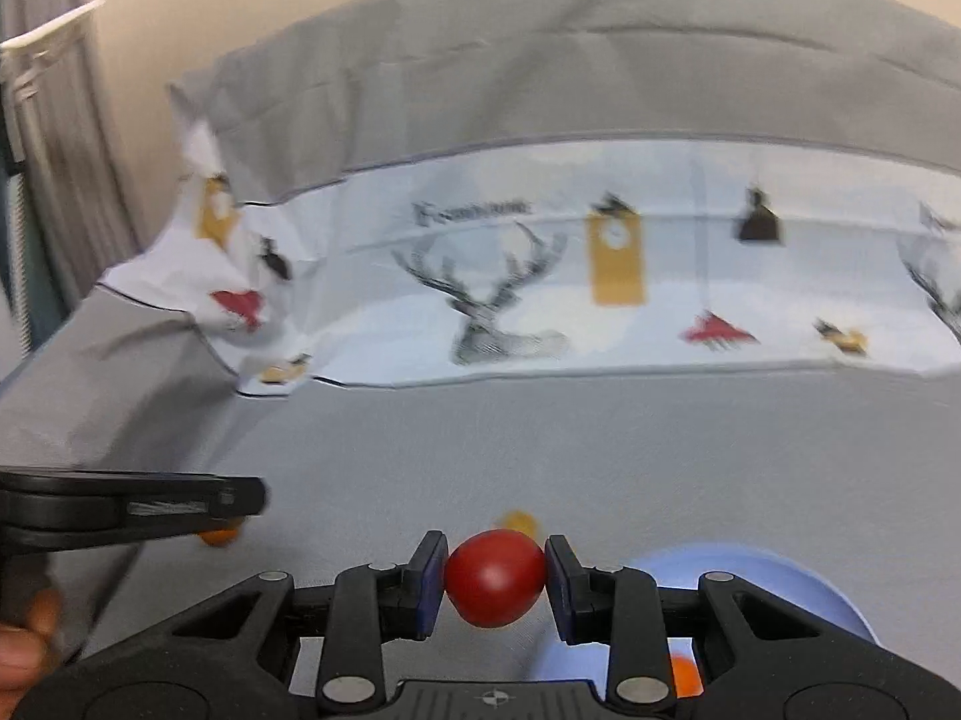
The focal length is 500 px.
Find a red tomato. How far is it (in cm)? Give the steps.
Location: (495, 575)
Edges: (454, 605), (539, 548)
Size in pixels = √((539 - 454)² + (605 - 548)²) = 102 px
True size ≈ 2.8 cm
Depth = focal length × true size / size in pixels = 500 × 2.8 / 102 = 13.7 cm
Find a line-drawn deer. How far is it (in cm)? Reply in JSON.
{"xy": [481, 344], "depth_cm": 53.4}
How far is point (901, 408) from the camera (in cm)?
35.5
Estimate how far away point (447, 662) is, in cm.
27.2
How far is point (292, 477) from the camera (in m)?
0.41
